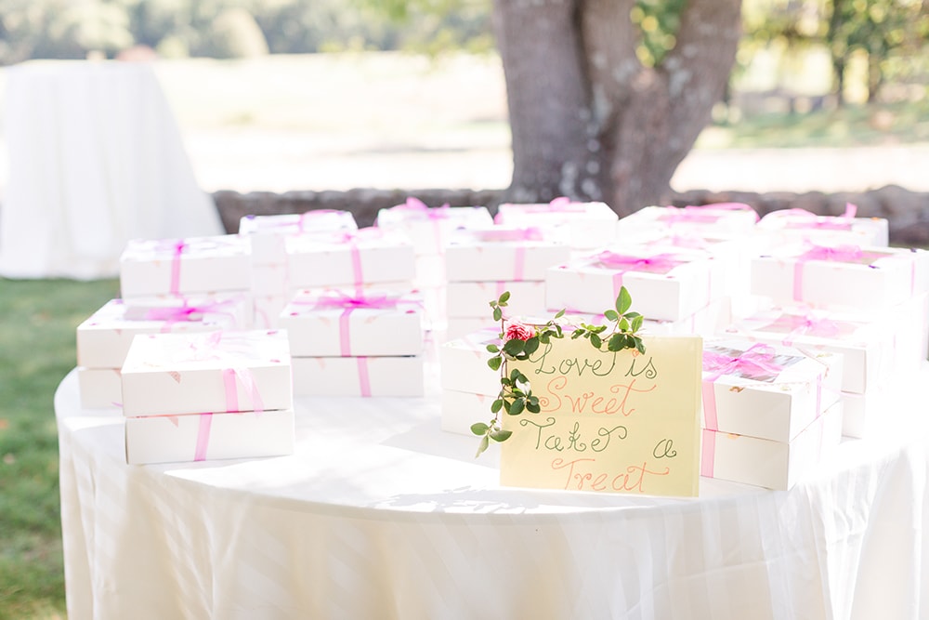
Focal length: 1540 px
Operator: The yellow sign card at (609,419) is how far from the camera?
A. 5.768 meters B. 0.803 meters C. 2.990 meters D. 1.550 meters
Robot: D.
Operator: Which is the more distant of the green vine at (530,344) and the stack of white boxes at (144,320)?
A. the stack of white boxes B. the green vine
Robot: A.
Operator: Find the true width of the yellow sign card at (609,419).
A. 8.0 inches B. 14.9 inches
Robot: A.
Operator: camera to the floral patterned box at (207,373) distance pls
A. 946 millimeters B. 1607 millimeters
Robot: B.
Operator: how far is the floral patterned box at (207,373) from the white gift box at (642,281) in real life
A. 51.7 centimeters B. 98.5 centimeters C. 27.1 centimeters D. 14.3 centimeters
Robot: A.
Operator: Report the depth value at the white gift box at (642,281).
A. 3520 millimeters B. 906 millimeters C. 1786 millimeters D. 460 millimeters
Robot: C.
